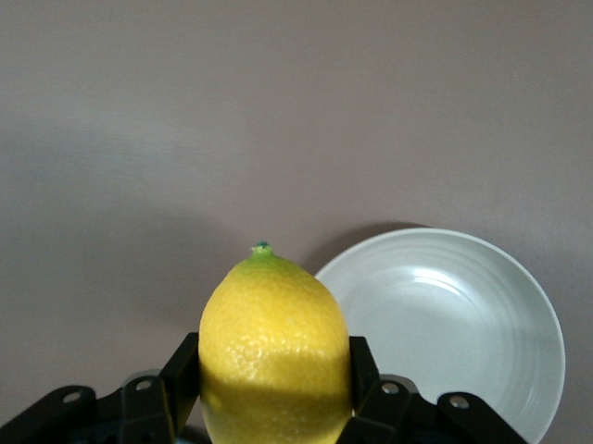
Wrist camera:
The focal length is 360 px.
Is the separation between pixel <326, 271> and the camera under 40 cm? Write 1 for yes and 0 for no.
1

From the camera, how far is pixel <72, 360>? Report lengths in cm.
27.8 cm.

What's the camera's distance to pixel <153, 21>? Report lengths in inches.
10.1 in.

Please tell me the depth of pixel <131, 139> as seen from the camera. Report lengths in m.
0.264 m.

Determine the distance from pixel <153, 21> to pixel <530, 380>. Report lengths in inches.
14.7 in.

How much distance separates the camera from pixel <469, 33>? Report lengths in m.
0.253 m.

